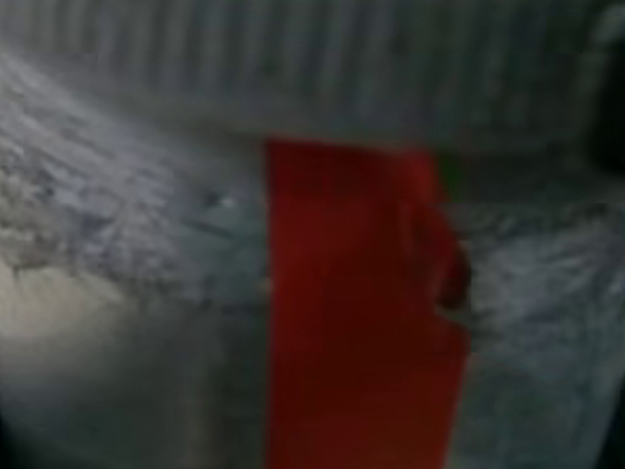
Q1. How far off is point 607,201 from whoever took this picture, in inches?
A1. It's about 2.3in away.

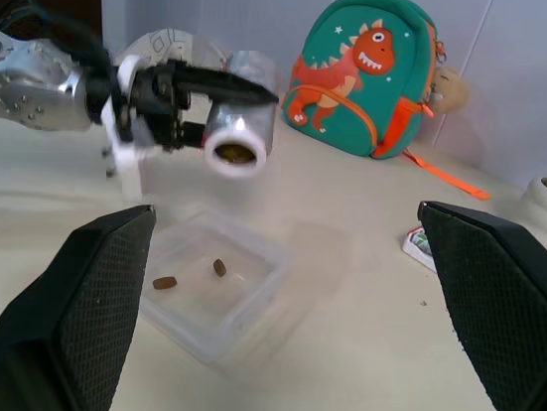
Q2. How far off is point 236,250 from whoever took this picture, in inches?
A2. It's about 15.1in away.

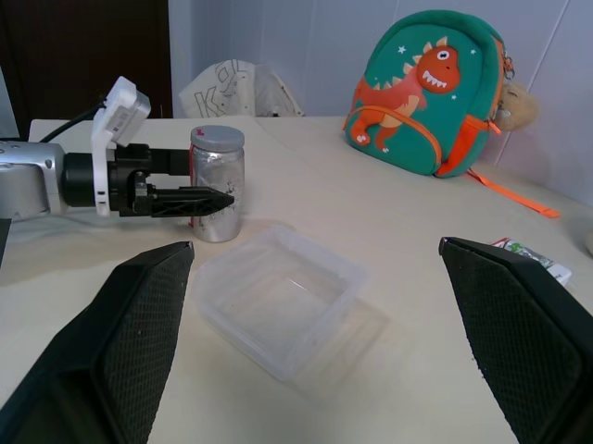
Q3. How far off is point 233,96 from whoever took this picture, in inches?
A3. It's about 55.6in away.

